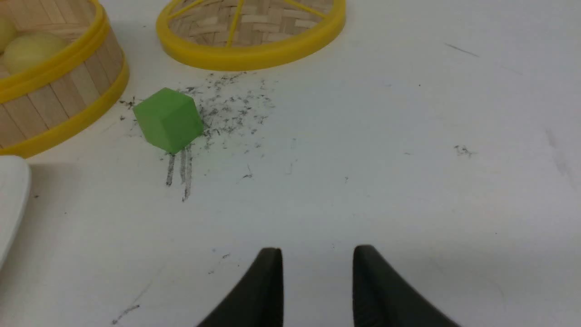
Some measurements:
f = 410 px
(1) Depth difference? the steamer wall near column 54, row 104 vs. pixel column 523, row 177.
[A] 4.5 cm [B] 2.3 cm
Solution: A
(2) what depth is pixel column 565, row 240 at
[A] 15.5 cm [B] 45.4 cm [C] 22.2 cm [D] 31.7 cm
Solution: C
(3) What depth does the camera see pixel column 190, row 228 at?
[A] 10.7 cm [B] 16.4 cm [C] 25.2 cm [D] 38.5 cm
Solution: C
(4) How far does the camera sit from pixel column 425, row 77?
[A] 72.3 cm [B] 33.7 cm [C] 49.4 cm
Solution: B
